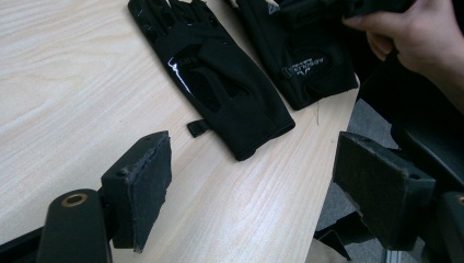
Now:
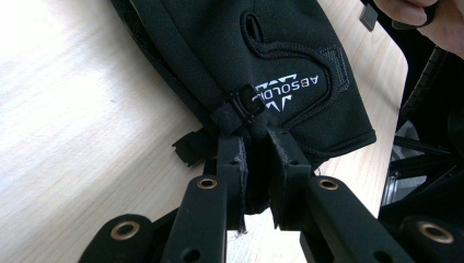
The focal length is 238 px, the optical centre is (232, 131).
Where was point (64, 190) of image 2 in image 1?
[94, 173]
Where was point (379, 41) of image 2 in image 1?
hidden
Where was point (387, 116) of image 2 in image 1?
[338, 123]
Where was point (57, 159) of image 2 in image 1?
[90, 156]
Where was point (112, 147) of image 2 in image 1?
[122, 148]
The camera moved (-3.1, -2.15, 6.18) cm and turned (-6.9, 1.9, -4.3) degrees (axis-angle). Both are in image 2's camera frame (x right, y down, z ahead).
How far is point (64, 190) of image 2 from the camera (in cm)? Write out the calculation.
Same point in image 1: (94, 173)
Lens distortion: small
Corrected for the turn = (94, 173) rotated by (6.9, -1.9, 4.3) degrees = (83, 134)
Disparity in y = 134 − 190 = -56 px
Pixels from centre = 134 − 131 = 3 px
Depth = (focal length × move down − pixels from centre × move ahead) / disparity = (238 × (-2.15) − 3 × 6.18) / (-56) = (-511.7 − 18.54) / (-56) = -530.24 / (-56) = 9.5 cm
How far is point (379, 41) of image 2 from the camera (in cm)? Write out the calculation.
Same point in image 1: hidden, so can't triangulate
Depth by eye ≈ 28.1 cm
